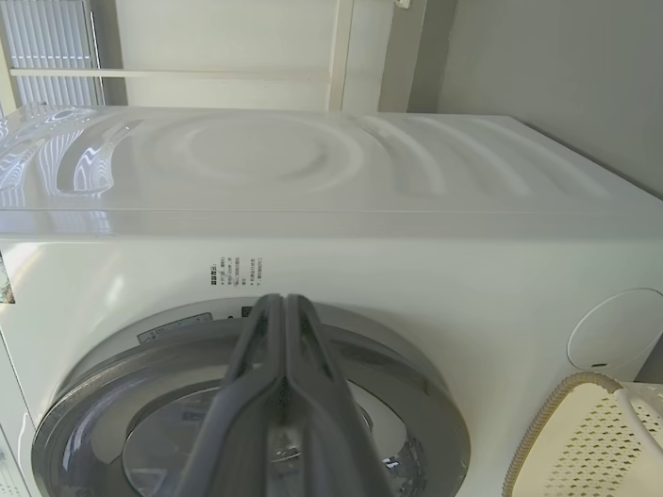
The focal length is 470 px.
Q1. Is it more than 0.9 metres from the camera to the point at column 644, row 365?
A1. no

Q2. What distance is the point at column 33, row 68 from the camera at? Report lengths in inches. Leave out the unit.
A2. 36.6

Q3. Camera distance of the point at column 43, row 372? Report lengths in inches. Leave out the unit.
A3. 16.0

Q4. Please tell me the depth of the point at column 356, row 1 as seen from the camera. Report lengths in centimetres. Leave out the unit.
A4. 102.5

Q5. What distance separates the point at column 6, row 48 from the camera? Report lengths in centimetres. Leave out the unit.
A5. 86.9

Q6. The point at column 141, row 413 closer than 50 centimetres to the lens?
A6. yes

